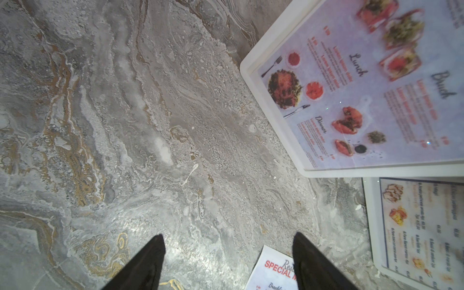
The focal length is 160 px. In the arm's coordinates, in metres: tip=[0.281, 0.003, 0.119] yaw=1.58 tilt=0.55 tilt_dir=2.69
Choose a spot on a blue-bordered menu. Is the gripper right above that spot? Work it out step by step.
Blue-bordered menu: pixel (414, 231)
Where the gripper would land: (204, 194)
Offset right in the picture ≈ 0.274 m
Offset up in the picture ≈ -0.051 m
Picture right, in the arm's axes = (cos(yaw), sin(yaw)) = (cos(1.58), sin(1.58)) = (-0.009, 1.000)
Picture up, in the arm's axes = (-sin(yaw), cos(yaw)) = (-1.000, -0.009)
Move = offset right · picture right + offset up · picture up = 0.274 · (-0.009, 1.000) + (-0.051) · (-1.000, -0.009) = (0.049, 0.274) m
Goal = tip + move = (0.281, 0.003) + (0.049, 0.274) = (0.330, 0.277) m
Distance to move = √(0.049² + 0.274²) = 0.278 m
Lined up (within 0.02 m)? 0.278 ≥ 0.02, so no
